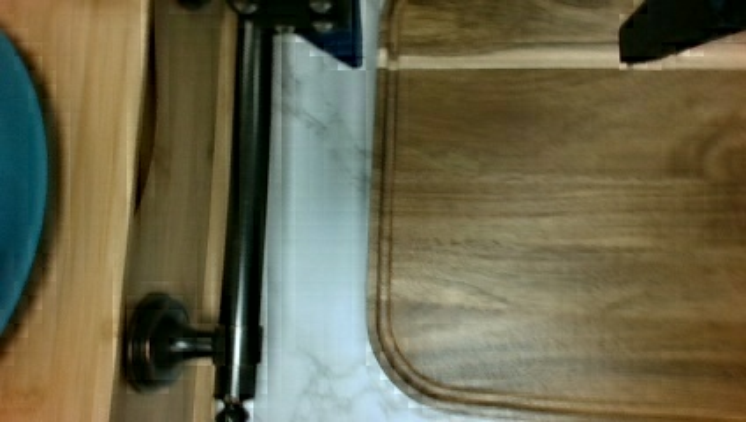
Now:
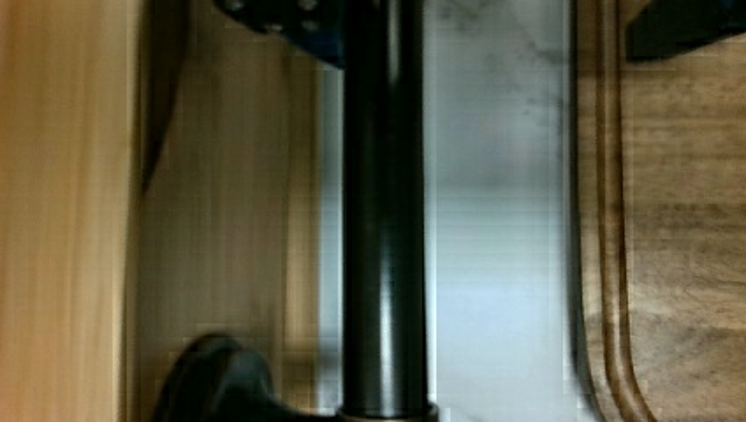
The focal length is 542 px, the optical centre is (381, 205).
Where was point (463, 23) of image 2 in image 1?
[318, 130]
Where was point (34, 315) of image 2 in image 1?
[87, 271]
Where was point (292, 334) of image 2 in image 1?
[206, 307]
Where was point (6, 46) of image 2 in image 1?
[77, 162]
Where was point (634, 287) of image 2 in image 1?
[394, 281]
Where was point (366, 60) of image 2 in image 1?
[238, 166]
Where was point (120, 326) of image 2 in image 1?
[123, 275]
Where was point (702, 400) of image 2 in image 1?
[424, 340]
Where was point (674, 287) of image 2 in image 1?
[414, 281]
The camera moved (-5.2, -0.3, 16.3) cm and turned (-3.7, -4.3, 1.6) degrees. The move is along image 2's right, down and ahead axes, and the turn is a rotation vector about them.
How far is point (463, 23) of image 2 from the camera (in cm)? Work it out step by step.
Same point in image 1: (318, 130)
Lens distortion: small
With the camera's turn undone = (318, 130) rotated by (3.7, 4.3, -1.6) degrees = (356, 96)
Parallax in x = 356 - 463 = -107 px
Pixels from centre = 356 - 381 = -25 px
Depth = (focal length · move right - pixels from centre · move ahead) / parallax = (542 · (-5.2) - (-25) · 16.3) / (-107) = (-2818.4 - (-407.5)) / (-107) = -2410.9 / (-107) = 22.5 cm
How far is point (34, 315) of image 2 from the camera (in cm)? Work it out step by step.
Same point in image 1: (87, 271)
Lens distortion: small
With the camera's turn undone = (87, 271) rotated by (3.7, 4.3, -1.6) degrees = (141, 241)
Parallax in x = 141 - 34 = 107 px
Pixels from centre = 141 - 381 = -240 px
Depth = (focal length · move right - pixels from centre · move ahead) / parallax = (542 · (-5.2) - (-240) · 16.3) / 107 = (-2818.4 - (-3912)) / 107 = 1093.6 / 107 = 10.2 cm
